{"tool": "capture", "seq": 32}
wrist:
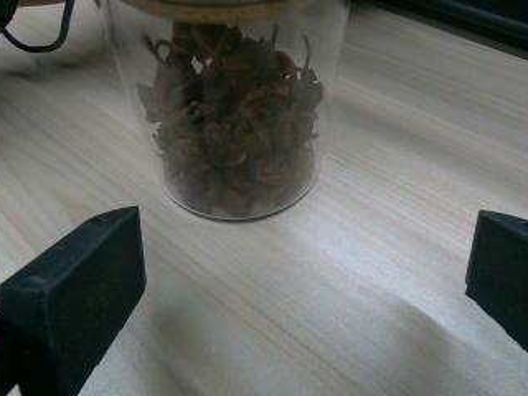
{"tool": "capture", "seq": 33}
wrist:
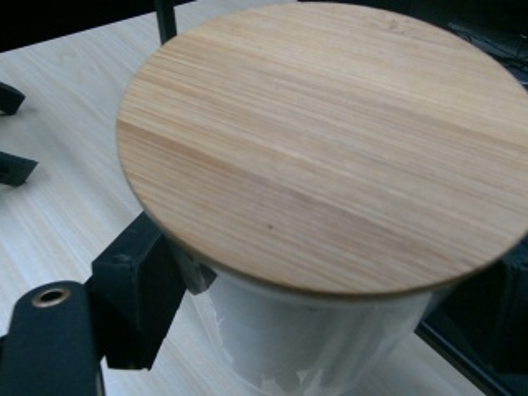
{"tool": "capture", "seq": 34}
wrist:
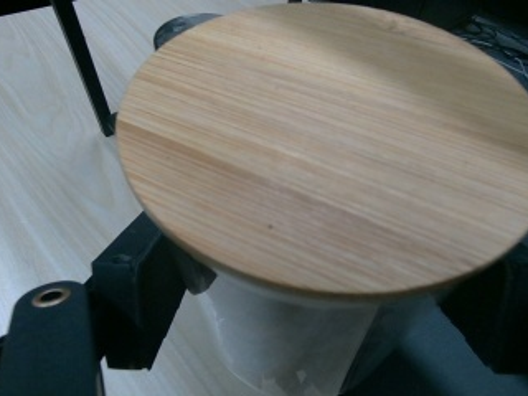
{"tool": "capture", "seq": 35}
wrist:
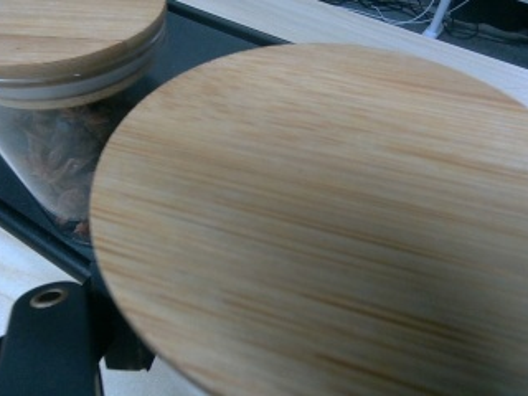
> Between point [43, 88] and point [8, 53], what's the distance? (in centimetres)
1.0 cm
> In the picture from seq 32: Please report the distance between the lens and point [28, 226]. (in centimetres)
12.5 cm
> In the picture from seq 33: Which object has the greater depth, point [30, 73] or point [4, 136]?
point [30, 73]
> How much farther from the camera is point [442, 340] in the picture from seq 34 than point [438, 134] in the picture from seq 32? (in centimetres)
5.1 cm
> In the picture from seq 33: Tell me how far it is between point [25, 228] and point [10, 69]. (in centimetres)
21.8 cm
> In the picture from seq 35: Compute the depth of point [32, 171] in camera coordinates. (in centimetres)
12.2 cm
